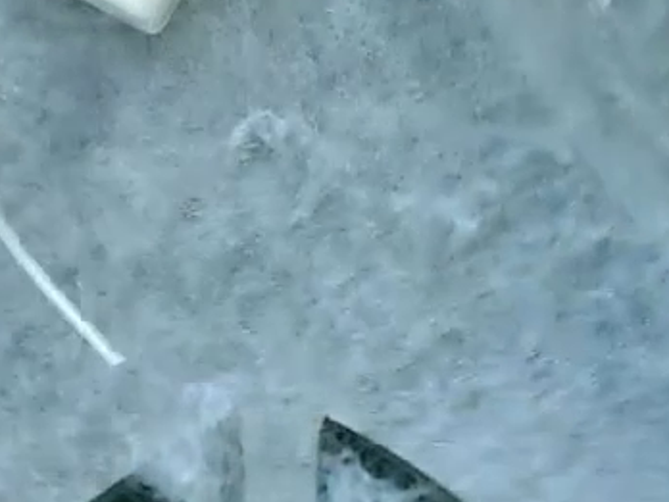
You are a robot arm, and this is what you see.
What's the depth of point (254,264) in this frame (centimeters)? 21.6 cm from the camera.
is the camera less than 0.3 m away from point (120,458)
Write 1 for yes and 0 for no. 1
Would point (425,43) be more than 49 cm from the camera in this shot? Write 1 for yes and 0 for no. 0
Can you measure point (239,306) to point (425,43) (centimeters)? About 7.7 cm apart.
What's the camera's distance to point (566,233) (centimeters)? Depth: 21.2 cm.
